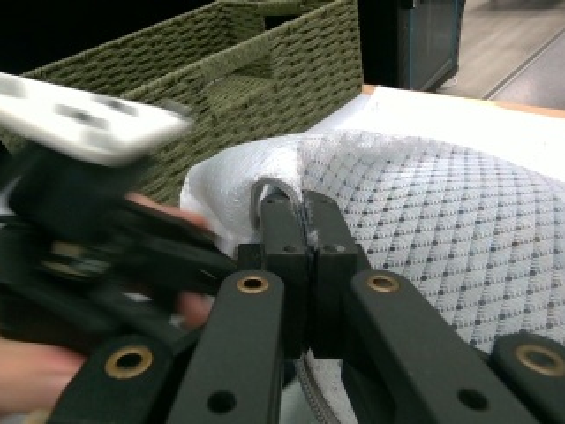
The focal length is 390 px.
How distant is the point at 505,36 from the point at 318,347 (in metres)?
2.795

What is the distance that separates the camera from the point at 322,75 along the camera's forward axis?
1.422 ft

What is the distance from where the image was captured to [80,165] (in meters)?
0.121

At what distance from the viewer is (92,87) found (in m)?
0.494

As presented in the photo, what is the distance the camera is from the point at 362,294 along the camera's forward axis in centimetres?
7.0

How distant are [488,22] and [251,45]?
283.6 cm

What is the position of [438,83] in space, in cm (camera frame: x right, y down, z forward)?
(74.9, -61.5, 185.3)

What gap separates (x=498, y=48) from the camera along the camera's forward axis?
218.2 centimetres

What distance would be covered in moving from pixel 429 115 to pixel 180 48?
371 mm

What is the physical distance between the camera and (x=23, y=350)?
4.62 inches

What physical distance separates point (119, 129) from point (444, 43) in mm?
1958

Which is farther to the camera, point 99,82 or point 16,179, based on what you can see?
point 99,82

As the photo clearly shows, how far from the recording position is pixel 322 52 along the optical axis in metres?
0.422

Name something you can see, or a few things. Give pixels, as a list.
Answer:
- mesh (465, 219)

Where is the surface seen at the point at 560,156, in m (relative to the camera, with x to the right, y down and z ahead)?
(0.230, -0.046, 0.321)

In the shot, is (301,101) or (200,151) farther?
(301,101)

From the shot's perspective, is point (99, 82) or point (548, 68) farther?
point (548, 68)

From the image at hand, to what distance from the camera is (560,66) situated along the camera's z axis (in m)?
1.866
